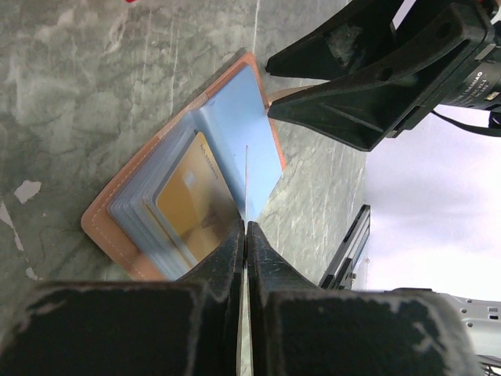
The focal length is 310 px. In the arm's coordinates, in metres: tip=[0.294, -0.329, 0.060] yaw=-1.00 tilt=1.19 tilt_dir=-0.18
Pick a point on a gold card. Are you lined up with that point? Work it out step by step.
Gold card: at (196, 203)
Spot straight below the gripper: (202, 221)
Gap right in the picture ≈ -0.004 m
Gap up in the picture ≈ 0.010 m
Picture right, in the arm's axes = (cos(yaw), sin(yaw)) = (cos(-1.00), sin(-1.00)) = (0.540, -0.841)
Picture up, in the arm's axes = (-sin(yaw), cos(yaw)) = (0.841, 0.540)
Move = gap right * picture right + gap up * picture up = -0.004 * (0.540, -0.841) + 0.010 * (0.841, 0.540) = (0.006, 0.009) m
New position = tip + move = (0.294, -0.329) + (0.006, 0.009) = (0.300, -0.320) m
Length of the move = sqrt(0.006^2 + 0.009^2) = 0.011 m
Lined up (within 0.02 m)? 0.011 < 0.02, so yes
